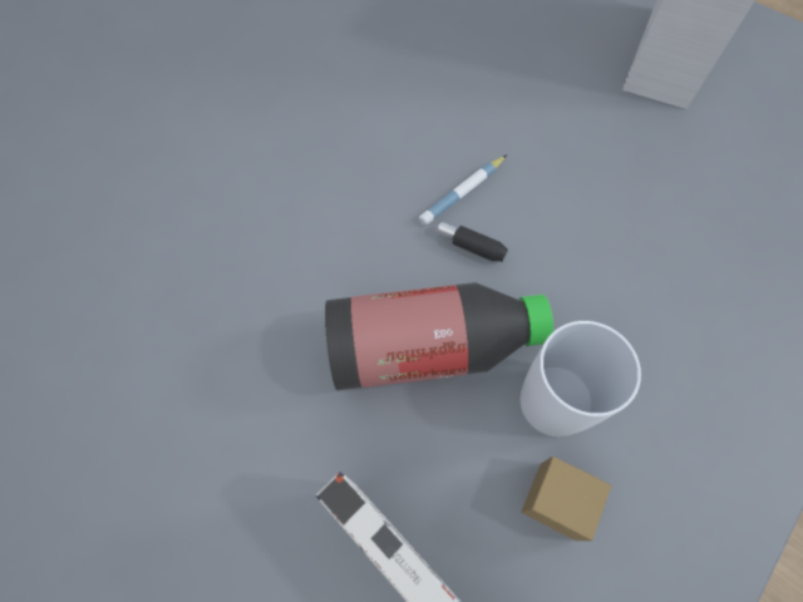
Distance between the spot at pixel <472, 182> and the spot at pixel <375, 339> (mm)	156
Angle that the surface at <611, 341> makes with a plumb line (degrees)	0
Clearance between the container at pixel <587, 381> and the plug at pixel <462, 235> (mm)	76
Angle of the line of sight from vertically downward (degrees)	24
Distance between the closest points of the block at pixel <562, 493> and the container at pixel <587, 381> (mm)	15
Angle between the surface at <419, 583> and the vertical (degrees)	90
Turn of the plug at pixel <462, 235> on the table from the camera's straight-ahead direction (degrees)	59
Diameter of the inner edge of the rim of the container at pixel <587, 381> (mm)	46
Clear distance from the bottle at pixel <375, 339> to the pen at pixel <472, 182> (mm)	65
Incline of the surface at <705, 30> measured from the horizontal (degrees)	90
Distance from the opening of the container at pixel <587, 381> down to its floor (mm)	68
